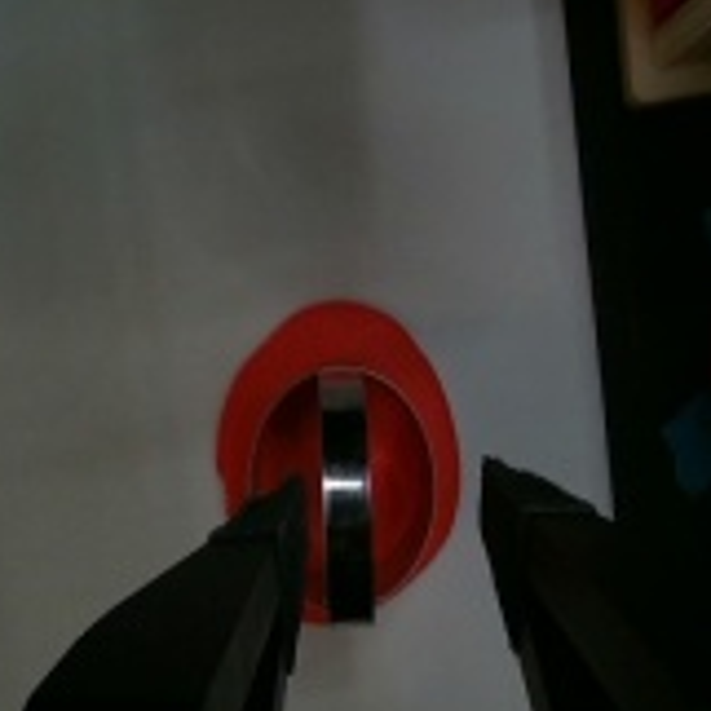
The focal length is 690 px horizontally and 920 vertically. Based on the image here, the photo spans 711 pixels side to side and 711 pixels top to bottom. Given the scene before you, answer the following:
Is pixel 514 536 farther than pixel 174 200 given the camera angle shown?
No

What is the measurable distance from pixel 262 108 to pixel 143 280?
61 mm

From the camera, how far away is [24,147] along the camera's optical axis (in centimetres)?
23.9

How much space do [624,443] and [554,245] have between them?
0.060 metres

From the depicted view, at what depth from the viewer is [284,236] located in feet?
0.799

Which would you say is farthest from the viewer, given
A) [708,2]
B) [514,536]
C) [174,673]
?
[708,2]

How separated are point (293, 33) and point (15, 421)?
140 millimetres

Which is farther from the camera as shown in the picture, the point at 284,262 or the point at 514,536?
the point at 284,262

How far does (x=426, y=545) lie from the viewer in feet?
0.767

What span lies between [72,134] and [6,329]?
55 mm

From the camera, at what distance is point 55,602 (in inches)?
9.48

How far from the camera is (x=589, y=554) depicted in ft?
0.324

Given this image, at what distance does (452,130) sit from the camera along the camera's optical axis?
24.6 centimetres

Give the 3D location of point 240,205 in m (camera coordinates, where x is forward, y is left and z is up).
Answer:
(0.243, 0.040, 0.039)

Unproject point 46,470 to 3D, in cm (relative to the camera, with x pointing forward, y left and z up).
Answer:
(24.0, 10.9, -3.0)

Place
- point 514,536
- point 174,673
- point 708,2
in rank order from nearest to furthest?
point 174,673, point 514,536, point 708,2

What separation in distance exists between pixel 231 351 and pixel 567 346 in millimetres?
120

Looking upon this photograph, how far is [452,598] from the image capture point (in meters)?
0.248

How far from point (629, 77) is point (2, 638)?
0.263 meters

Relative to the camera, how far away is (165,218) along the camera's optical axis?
0.792ft

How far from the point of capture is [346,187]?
244 millimetres

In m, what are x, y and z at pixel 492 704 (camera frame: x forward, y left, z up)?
(0.249, -0.051, -0.097)

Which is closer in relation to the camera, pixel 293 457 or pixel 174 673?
pixel 174 673
